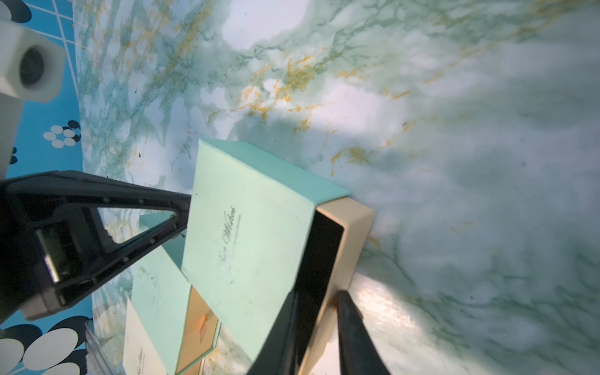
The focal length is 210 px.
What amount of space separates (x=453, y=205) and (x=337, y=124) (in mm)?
65

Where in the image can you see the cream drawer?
[354,227]

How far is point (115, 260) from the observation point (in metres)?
0.127

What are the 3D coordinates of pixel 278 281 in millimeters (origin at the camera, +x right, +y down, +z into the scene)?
(-15, 42, 97)

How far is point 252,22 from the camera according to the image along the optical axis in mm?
147

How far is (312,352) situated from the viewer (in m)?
0.100

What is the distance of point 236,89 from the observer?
160 mm

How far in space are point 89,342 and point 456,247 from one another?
0.786 m

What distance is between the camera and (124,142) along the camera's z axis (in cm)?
29.5

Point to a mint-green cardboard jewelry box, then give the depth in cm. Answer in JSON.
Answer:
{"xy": [246, 227], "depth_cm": 10.9}

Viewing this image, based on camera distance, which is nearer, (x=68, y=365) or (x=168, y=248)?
(x=168, y=248)

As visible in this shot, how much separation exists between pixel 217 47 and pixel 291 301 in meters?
0.184

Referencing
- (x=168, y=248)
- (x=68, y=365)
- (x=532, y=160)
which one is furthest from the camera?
(x=68, y=365)

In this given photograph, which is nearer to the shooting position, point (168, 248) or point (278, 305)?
point (278, 305)

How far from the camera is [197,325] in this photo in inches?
6.53

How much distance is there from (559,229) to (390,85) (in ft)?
0.265

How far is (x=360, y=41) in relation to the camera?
4.21 inches

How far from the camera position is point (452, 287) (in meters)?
0.089

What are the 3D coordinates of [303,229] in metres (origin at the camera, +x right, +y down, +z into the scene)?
(-0.003, 0.018, 0.088)
